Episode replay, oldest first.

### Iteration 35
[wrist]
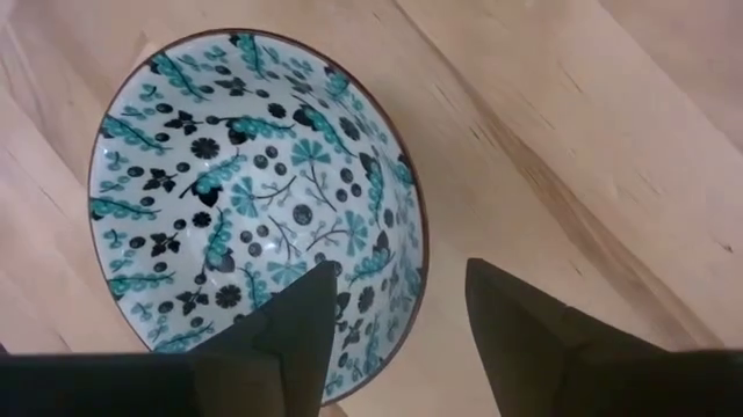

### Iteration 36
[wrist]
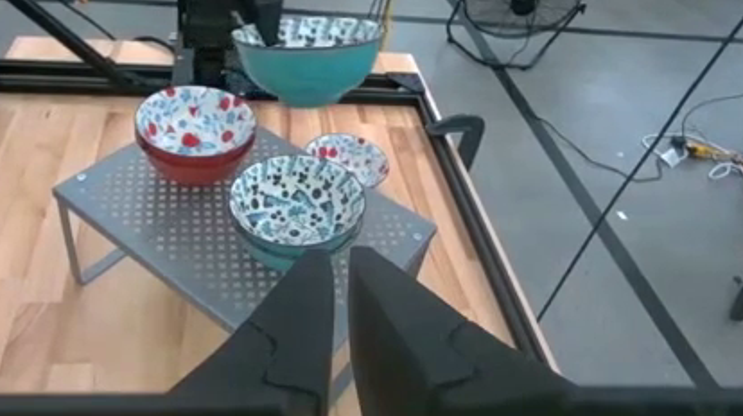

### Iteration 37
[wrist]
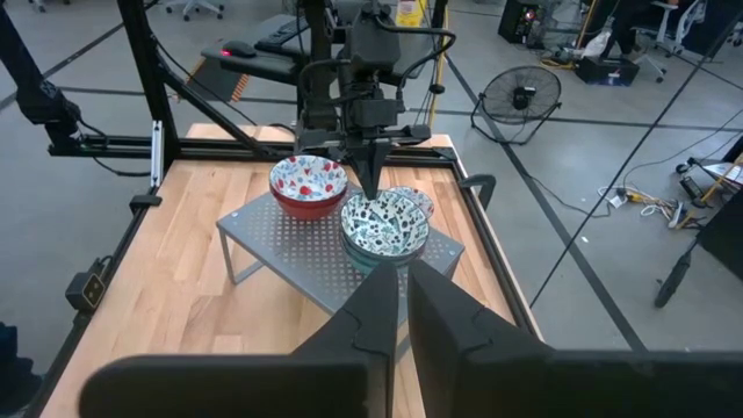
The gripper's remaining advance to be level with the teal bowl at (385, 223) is 36.6 centimetres.
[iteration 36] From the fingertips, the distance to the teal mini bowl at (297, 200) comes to 38.3 centimetres.
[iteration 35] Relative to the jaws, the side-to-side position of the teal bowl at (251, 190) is 6.0 centimetres to the left.
